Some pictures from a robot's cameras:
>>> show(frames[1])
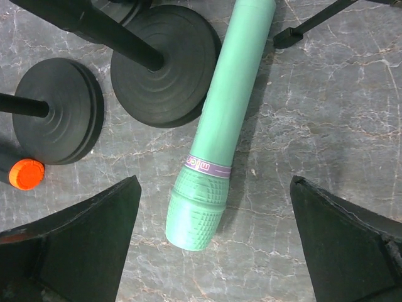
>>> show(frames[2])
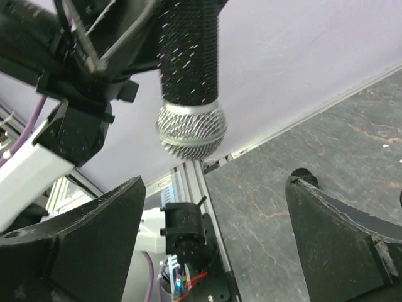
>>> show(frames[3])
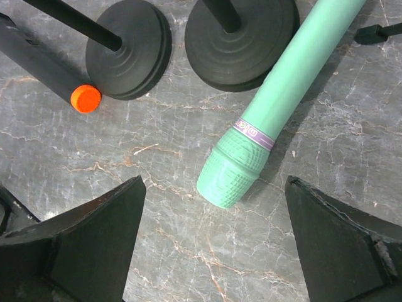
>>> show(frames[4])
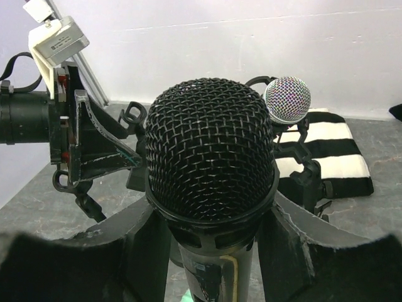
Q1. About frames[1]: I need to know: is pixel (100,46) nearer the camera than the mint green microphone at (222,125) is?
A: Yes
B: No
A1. B

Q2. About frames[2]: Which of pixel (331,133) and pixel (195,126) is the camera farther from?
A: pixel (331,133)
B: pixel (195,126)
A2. A

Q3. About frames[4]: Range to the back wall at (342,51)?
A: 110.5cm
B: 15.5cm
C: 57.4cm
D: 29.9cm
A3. C

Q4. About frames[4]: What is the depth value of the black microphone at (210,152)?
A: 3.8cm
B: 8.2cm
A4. B

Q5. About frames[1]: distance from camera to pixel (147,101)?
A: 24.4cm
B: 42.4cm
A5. A

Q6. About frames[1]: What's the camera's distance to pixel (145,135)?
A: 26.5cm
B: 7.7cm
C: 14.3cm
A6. A

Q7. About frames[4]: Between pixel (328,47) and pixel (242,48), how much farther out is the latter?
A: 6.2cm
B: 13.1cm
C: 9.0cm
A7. C

